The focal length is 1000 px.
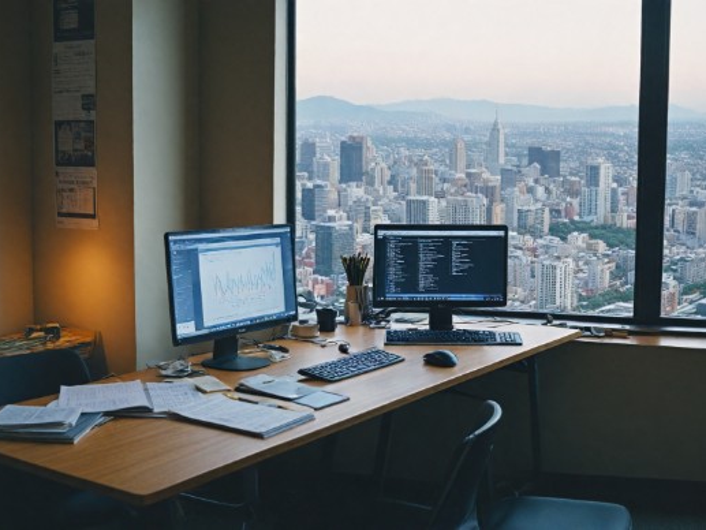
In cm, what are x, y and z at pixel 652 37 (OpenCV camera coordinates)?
(132, -100, 436)

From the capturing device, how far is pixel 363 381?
11.1ft

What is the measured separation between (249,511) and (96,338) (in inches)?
54.4

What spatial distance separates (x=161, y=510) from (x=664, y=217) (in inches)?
110

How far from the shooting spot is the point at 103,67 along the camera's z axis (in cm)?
439

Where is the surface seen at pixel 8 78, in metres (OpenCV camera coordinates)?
(-1.54, -0.84, 4.53)

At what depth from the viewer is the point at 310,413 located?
9.75 ft

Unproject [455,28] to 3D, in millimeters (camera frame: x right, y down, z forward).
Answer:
(476, -1101, 4622)

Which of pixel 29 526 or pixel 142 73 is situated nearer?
pixel 29 526

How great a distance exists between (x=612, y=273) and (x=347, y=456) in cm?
149

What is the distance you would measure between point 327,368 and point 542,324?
137 cm

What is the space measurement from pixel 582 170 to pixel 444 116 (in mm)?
689

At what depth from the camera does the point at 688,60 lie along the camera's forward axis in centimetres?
435

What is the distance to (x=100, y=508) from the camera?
3145mm

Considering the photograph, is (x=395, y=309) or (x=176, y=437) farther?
(x=395, y=309)

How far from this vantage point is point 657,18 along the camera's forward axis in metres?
4.34

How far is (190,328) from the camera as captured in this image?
3.43 meters

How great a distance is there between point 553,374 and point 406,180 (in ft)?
3.73

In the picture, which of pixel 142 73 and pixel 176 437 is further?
pixel 142 73

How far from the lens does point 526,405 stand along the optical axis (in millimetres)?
4485

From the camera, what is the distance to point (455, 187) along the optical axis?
4665 millimetres
